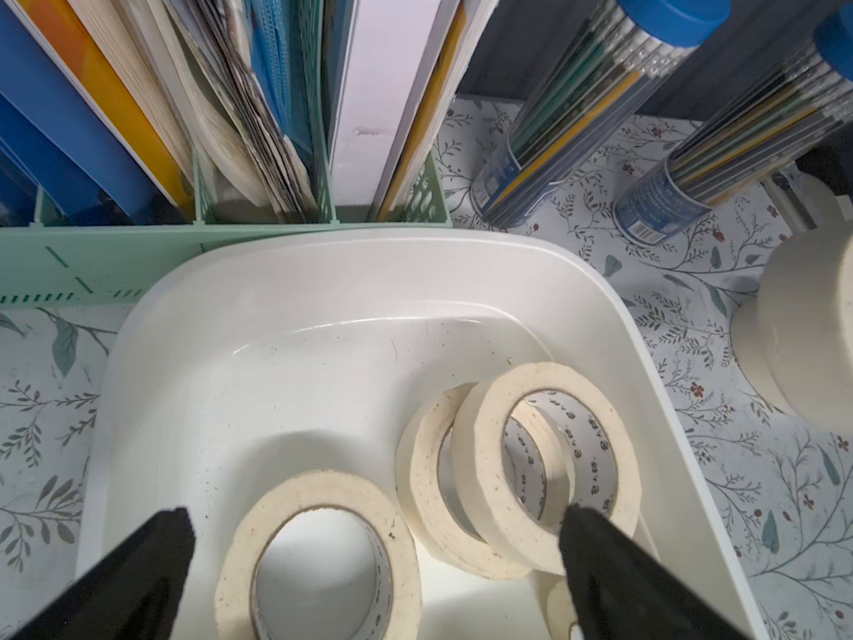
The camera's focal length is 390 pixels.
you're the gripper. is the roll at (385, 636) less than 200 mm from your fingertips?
Yep.
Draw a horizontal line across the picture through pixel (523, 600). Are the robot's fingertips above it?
Yep.
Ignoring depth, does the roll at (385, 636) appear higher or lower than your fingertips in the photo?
Lower.
